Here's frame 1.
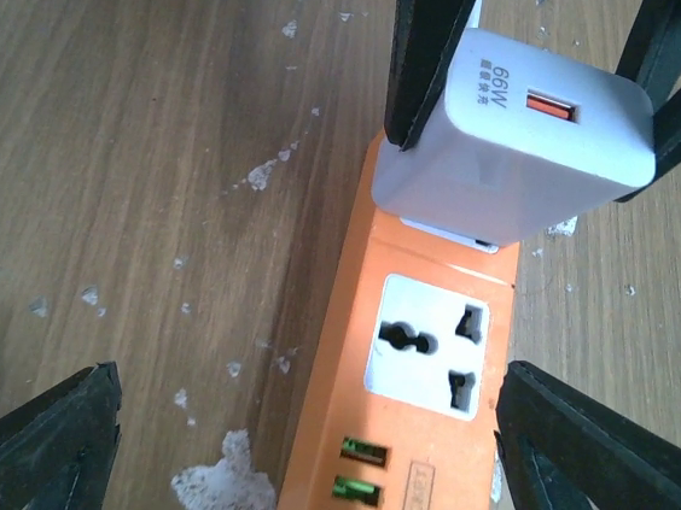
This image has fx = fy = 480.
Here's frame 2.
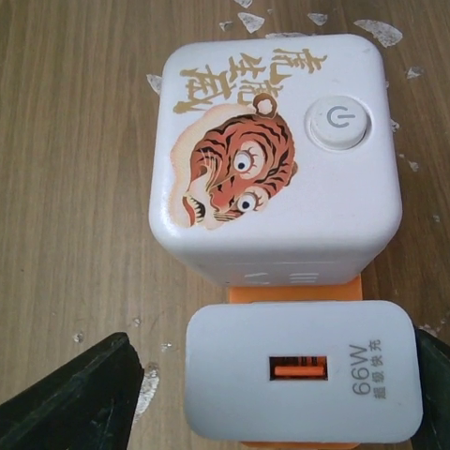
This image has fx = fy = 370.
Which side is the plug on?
Right.
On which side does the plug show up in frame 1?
Right.
